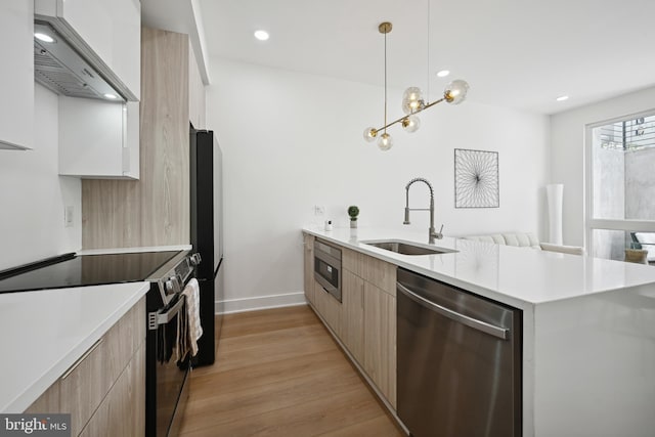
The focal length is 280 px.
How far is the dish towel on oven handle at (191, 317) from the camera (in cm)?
138.6
